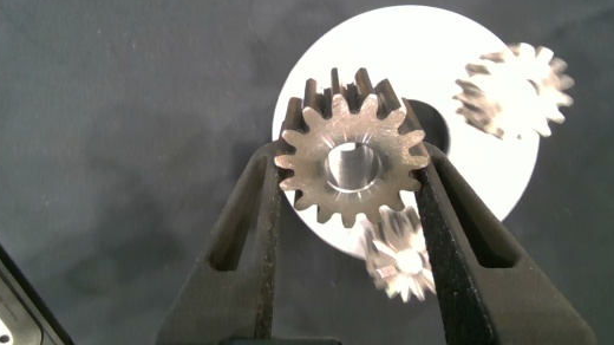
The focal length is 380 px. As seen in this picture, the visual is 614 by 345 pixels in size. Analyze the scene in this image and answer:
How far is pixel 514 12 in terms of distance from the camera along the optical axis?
186 millimetres

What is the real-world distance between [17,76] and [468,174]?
10.01 inches

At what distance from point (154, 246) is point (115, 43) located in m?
0.12

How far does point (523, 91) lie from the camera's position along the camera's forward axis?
0.16 m

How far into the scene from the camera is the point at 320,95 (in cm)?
11.2

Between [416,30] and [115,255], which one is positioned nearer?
[416,30]

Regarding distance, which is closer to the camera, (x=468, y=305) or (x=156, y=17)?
(x=468, y=305)

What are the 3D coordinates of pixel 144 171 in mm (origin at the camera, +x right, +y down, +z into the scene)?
(-95, 0, 225)

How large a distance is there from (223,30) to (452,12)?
0.11 meters

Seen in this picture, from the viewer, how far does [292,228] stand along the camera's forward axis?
0.748 ft

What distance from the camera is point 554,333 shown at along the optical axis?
64 millimetres

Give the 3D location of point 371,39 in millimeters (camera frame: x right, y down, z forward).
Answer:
(31, -65, 186)

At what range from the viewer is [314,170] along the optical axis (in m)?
0.11

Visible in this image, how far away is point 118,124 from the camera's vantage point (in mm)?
218

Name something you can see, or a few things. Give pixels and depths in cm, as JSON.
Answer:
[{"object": "smaller gear", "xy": [353, 164], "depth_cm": 11.3}, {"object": "white disc", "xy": [400, 53], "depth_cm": 18.7}]

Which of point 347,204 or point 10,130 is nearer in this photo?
point 347,204

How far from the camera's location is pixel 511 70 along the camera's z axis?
0.16 m

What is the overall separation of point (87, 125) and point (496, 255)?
22.1cm
